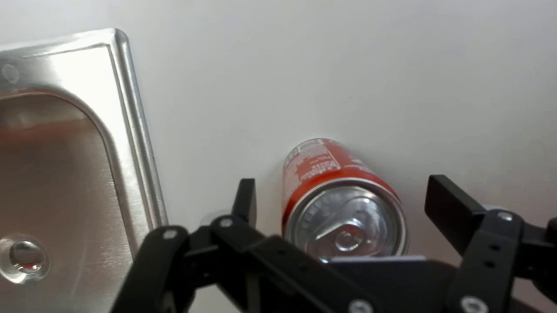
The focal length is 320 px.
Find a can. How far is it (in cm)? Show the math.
Position in the image: (343, 214)
Edge pixels: (283, 204), (394, 192)
Size in pixels = √((394 − 283)² + (204 − 192)²) = 112 px
Real size ≈ 5.0 cm
Distance = focal length × real size ÷ size in pixels = 320 × 5.0 ÷ 112 = 14.3 cm
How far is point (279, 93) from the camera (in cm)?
23.1
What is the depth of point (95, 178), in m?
0.247
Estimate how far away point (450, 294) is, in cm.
7.3
